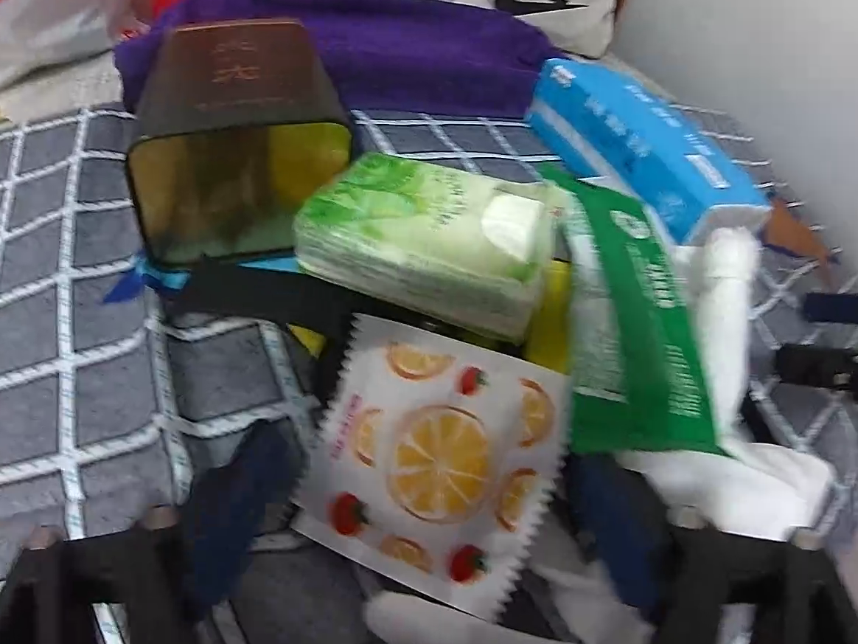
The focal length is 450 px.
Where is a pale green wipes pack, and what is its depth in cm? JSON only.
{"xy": [431, 246], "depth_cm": 12.2}
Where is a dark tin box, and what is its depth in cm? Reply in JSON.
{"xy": [232, 142], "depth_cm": 13.0}
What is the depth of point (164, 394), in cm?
11.9
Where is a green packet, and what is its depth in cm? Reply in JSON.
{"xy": [645, 341], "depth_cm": 12.1}
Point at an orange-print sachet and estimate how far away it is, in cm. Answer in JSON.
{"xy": [438, 459], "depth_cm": 10.3}
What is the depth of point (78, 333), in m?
0.129
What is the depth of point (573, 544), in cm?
10.3
